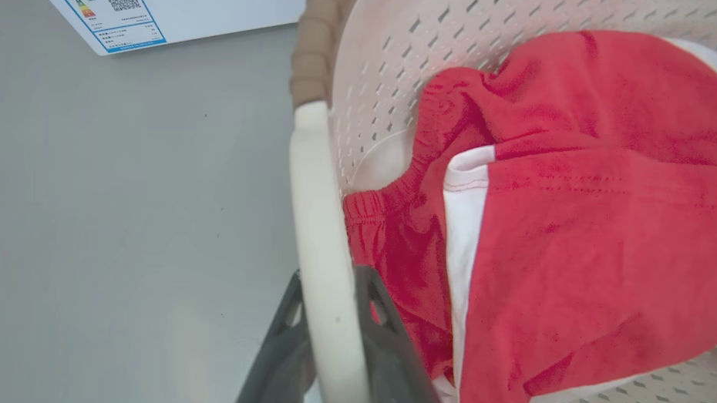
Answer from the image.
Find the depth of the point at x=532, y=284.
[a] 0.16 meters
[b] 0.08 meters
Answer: [a]
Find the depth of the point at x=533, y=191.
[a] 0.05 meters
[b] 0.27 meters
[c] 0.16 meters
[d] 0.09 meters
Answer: [c]
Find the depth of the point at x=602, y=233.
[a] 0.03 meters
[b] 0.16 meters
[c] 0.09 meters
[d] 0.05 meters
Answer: [b]
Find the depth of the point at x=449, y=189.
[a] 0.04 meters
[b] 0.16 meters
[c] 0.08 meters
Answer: [b]
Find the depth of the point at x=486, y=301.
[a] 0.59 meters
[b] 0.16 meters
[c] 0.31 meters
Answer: [b]
